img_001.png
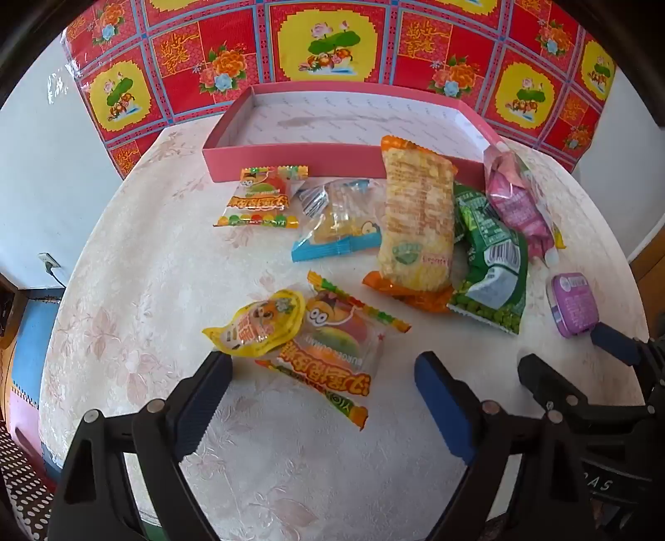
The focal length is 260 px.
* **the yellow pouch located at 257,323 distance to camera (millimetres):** 107
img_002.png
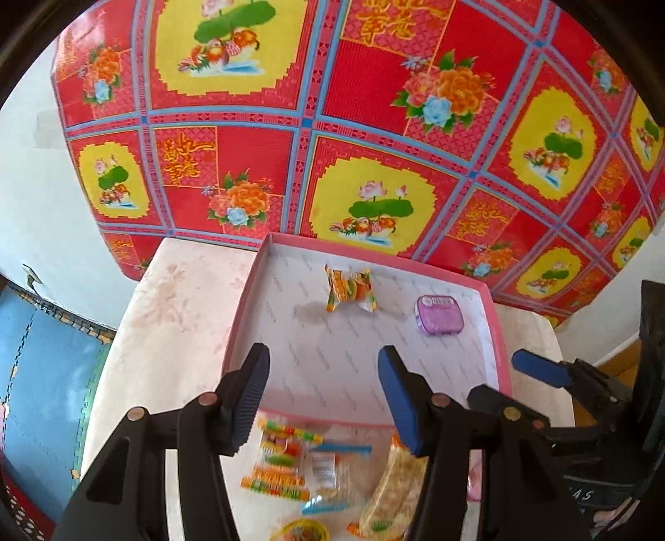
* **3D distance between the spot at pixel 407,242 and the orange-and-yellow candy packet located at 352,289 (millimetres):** 80
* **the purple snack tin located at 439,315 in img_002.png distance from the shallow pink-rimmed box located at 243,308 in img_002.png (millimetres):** 200
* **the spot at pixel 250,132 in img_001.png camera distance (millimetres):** 222
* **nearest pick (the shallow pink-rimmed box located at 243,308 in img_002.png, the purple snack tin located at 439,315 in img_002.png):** shallow pink-rimmed box
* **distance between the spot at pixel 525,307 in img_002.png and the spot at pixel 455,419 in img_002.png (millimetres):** 407
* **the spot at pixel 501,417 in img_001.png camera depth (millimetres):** 59
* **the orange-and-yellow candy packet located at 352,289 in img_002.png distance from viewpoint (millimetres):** 246
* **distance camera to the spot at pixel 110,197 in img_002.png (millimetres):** 213
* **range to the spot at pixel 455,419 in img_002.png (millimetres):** 63
